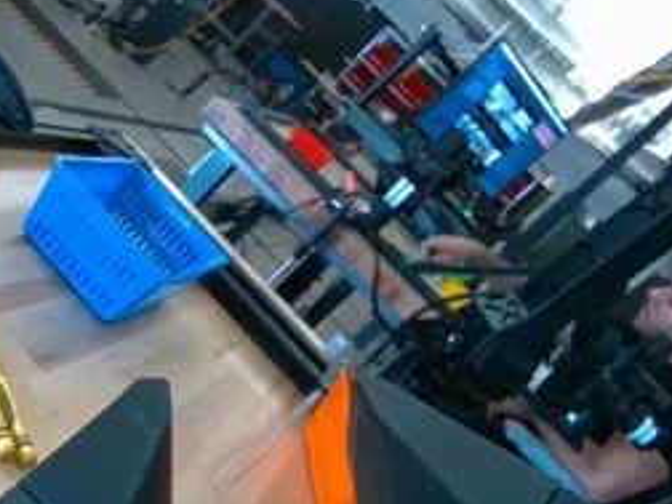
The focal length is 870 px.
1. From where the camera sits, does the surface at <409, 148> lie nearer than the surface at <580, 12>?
Yes
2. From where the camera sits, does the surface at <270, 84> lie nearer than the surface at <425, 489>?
No
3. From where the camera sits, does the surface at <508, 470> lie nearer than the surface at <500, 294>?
Yes
